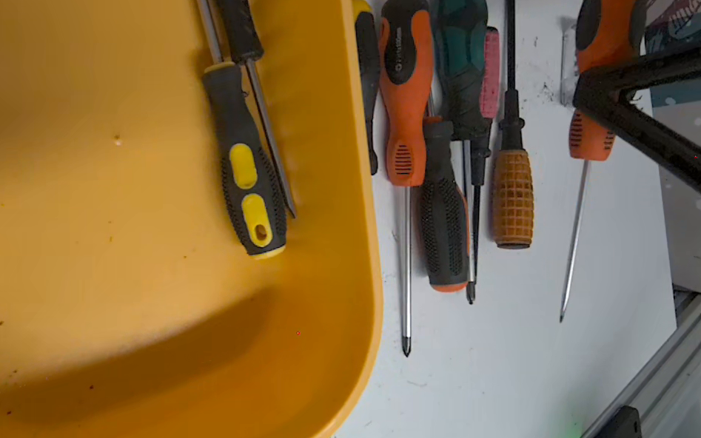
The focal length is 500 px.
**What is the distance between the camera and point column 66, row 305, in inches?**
7.3

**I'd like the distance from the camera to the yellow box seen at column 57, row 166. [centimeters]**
18.3

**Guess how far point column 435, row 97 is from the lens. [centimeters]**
32.0

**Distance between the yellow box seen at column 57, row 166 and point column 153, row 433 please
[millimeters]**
106

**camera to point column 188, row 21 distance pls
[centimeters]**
21.6

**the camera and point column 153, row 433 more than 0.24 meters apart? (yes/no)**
no

